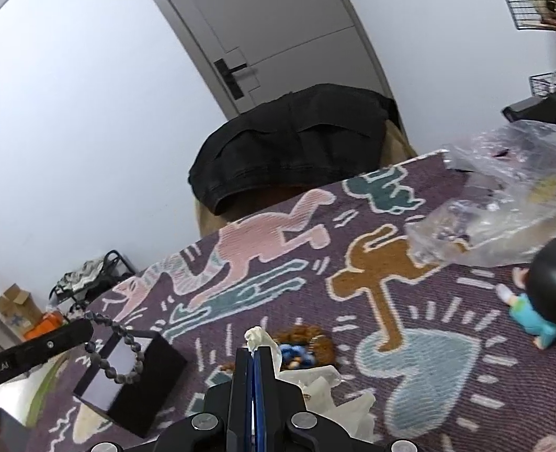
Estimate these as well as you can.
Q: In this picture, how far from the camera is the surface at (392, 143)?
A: 2.1 feet
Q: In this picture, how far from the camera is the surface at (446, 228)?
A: 1.1 feet
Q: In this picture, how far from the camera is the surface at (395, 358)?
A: 0.8 feet
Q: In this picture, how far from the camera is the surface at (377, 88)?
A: 5.4 feet
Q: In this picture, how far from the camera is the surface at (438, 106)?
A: 4.0 feet
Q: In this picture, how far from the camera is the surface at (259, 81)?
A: 5.2 feet
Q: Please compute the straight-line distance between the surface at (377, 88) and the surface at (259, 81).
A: 2.1 feet
